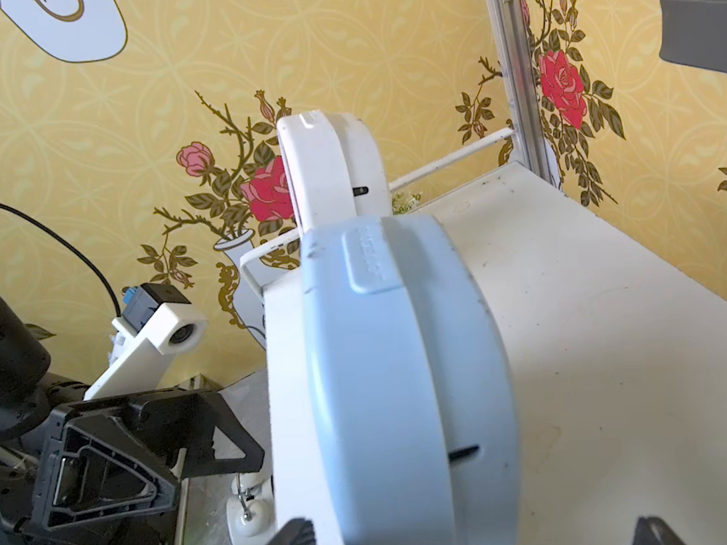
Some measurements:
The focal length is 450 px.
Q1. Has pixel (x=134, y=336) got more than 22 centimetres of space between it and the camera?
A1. Yes.

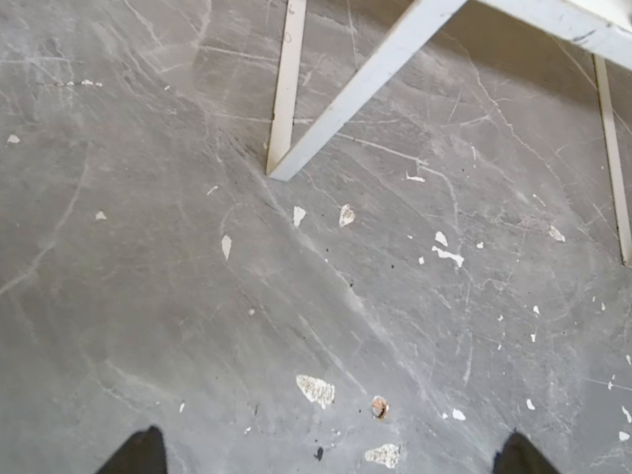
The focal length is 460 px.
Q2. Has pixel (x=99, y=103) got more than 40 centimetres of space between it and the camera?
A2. No.

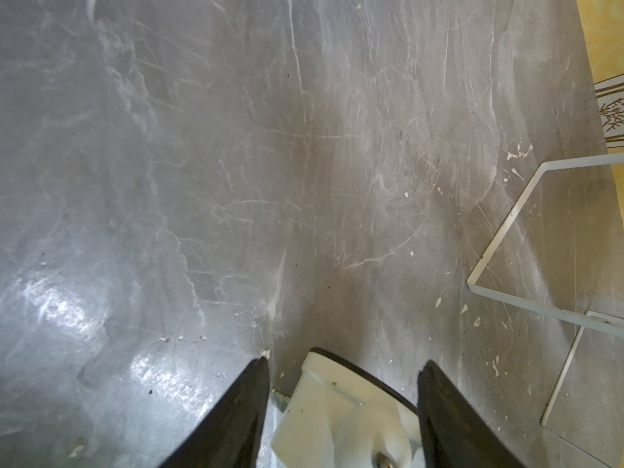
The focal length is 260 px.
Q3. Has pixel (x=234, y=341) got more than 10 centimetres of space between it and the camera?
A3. Yes.

